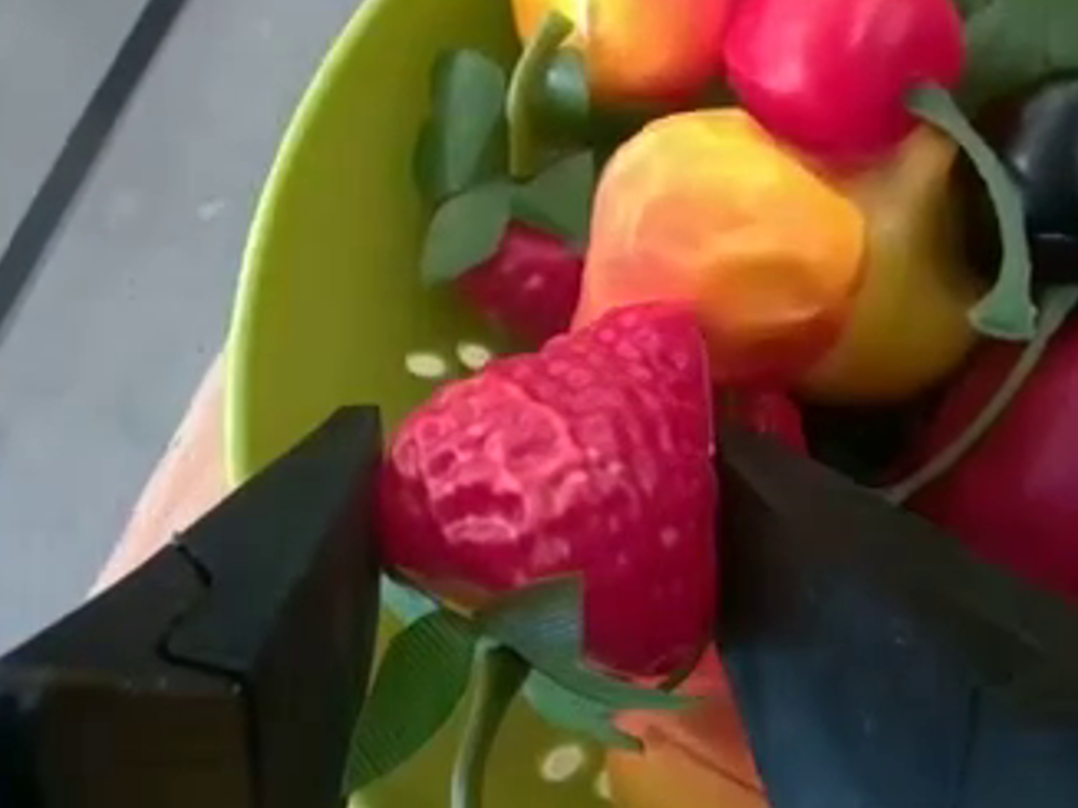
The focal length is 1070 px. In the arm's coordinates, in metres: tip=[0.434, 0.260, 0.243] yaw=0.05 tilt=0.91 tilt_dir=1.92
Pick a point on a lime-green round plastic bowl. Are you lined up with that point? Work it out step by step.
Lime-green round plastic bowl: at (364, 192)
Spot straight below the gripper: (539, 457)
Error right in the picture ≈ -0.024 m
Error up in the picture ≈ 0.040 m
Picture right, in the arm's axes = (cos(yaw), sin(yaw)) = (cos(0.05), sin(0.05)) = (0.999, 0.050)
Picture up, in the arm's axes = (-sin(yaw), cos(yaw)) = (-0.050, 0.999)
Move = error right × picture right + error up × picture up = -0.024 × (0.999, 0.050) + 0.040 × (-0.050, 0.999) = (-0.026, 0.039) m
Target = tip + move = (0.434, 0.260) + (-0.026, 0.039) = (0.408, 0.299) m
Distance to move = √((-0.026)² + 0.039²) = 0.047 m
Lined up (within 0.02 m)? 0.047 ≥ 0.02, so no
